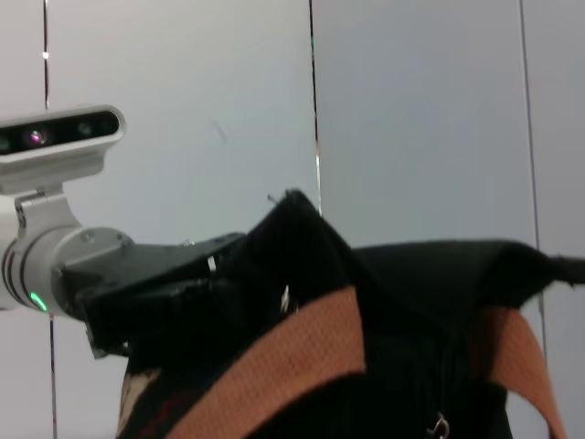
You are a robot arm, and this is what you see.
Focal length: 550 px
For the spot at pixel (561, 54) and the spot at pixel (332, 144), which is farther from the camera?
The spot at pixel (332, 144) sits farther back.
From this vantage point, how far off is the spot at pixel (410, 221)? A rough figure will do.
It's about 713 millimeters away.
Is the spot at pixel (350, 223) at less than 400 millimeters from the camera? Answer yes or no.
no
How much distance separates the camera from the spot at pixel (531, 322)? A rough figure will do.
Close to 563 millimeters.
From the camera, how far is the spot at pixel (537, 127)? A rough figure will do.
Around 557 millimeters.
